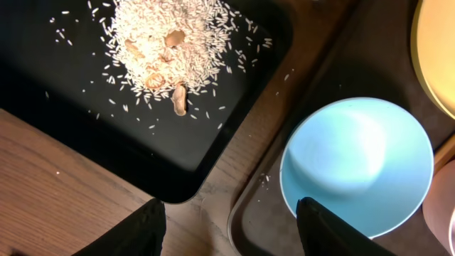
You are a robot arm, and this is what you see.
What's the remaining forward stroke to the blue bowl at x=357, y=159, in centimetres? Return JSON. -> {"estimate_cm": 11.9}
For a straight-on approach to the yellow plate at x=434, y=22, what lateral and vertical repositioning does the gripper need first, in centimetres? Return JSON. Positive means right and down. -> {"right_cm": 17.6, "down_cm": -6.8}
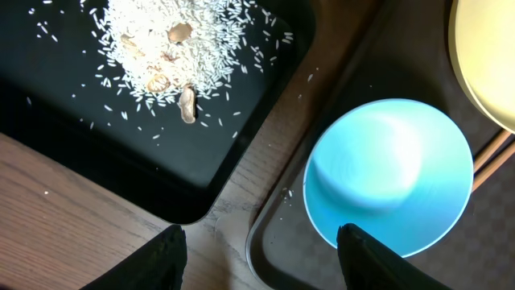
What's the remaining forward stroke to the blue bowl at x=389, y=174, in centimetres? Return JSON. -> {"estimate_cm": 12.3}
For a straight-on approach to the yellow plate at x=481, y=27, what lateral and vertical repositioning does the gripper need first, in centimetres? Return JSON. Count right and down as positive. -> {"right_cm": 17.3, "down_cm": -6.6}
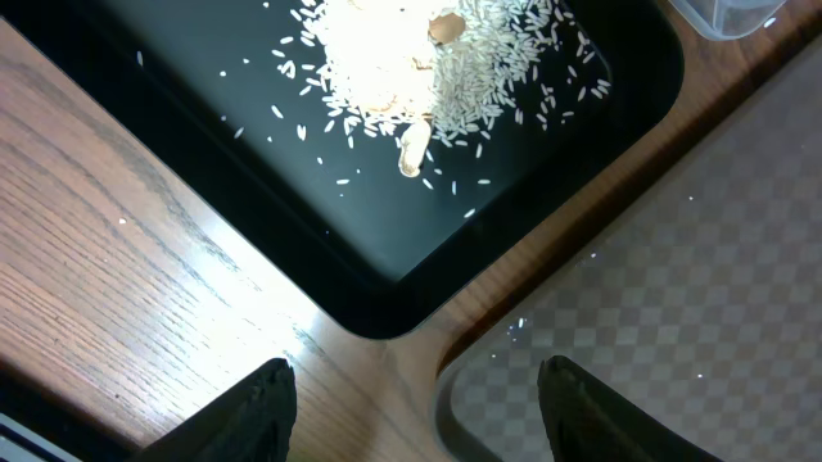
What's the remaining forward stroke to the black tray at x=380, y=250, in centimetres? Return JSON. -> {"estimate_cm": 12.6}
